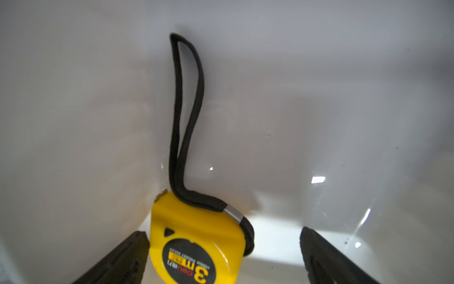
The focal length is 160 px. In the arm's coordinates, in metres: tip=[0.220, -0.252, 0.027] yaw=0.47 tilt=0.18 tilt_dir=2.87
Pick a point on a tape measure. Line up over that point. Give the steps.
Tape measure: pixel (196, 245)
Spot straight below the gripper: (224, 238)
Error right in the picture ≈ -0.014 m
Error up in the picture ≈ 0.003 m
Picture right, in the arm's axes = (cos(yaw), sin(yaw)) = (cos(0.47), sin(0.47)) = (0.892, 0.453)
Picture up, in the arm's axes = (-sin(yaw), cos(yaw)) = (-0.453, 0.892)
Move = error right × picture right + error up × picture up = -0.014 × (0.892, 0.453) + 0.003 × (-0.453, 0.892) = (-0.014, -0.004) m
Goal = tip + move = (0.220, -0.252) + (-0.014, -0.004) = (0.206, -0.256) m
Length of the move = √((-0.014)² + (-0.004)²) = 0.015 m
Lined up already (within 0.02 m)? 0.015 < 0.02, so yes
